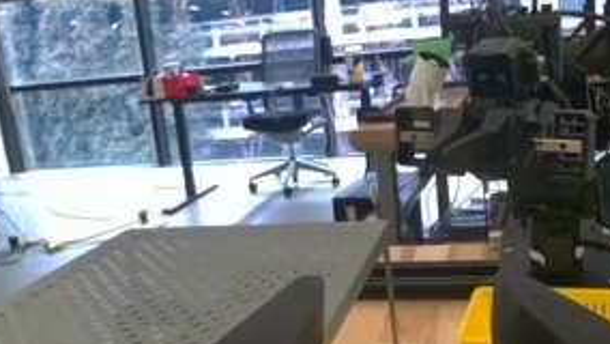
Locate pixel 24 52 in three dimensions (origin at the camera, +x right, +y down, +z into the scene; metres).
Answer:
(-1.996, -0.851, 5.123)

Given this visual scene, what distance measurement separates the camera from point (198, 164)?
4.988 meters

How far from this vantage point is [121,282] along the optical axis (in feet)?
1.551

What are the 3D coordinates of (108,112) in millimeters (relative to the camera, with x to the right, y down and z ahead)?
(-1383, -417, 5041)

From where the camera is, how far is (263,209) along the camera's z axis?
411.0 centimetres

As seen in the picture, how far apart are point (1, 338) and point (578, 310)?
14.97 inches

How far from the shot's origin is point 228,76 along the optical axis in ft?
15.583

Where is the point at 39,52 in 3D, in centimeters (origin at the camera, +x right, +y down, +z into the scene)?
(-187.8, -84.7, 509.1)

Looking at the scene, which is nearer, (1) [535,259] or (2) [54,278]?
(2) [54,278]

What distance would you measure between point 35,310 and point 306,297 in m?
0.385

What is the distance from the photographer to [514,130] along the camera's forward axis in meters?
0.551

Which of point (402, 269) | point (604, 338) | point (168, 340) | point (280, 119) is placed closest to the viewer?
point (604, 338)

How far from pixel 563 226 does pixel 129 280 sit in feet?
1.492

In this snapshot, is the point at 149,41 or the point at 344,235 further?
the point at 149,41

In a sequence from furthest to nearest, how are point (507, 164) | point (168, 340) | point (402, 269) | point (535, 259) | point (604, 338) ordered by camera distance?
point (402, 269) > point (535, 259) > point (507, 164) > point (168, 340) > point (604, 338)

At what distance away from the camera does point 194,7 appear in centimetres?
473.8

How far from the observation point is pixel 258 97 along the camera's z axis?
4506 millimetres

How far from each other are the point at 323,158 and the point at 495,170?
405.1cm

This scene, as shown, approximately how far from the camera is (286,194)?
14.459 feet

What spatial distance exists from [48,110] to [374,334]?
489.0 centimetres

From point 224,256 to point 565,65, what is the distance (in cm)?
36.0

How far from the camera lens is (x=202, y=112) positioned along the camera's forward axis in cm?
489.5

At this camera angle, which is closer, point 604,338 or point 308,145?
point 604,338
